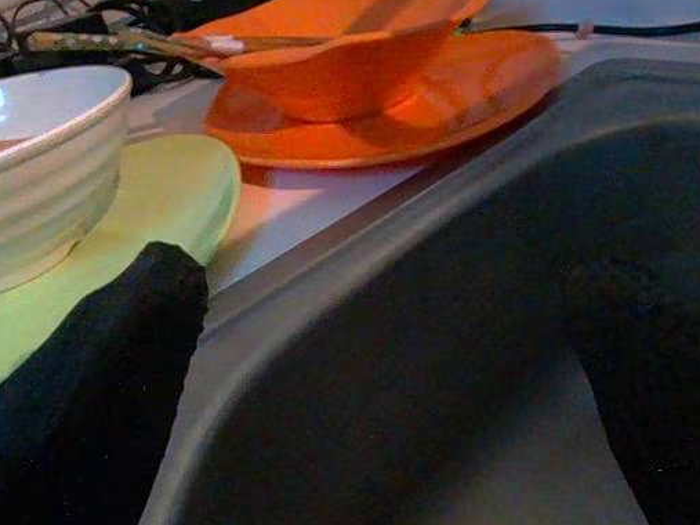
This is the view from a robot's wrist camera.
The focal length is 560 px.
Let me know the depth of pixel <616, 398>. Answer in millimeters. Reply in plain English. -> The distance from the camera to pixel <616, 398> is 83 millimeters.
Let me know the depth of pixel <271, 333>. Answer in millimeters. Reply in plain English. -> The distance from the camera to pixel <271, 333> is 195 millimeters.
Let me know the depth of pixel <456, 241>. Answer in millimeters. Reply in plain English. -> The distance from the camera to pixel <456, 241> is 253 millimeters.
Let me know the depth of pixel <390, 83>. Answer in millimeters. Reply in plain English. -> The distance from the camera to pixel <390, 83> is 314 millimeters.
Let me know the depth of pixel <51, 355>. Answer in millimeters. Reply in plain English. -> The distance from the camera to pixel <51, 355> is 68 millimeters.
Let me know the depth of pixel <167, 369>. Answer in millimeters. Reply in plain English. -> The distance from the camera to pixel <167, 369> is 82 millimeters.
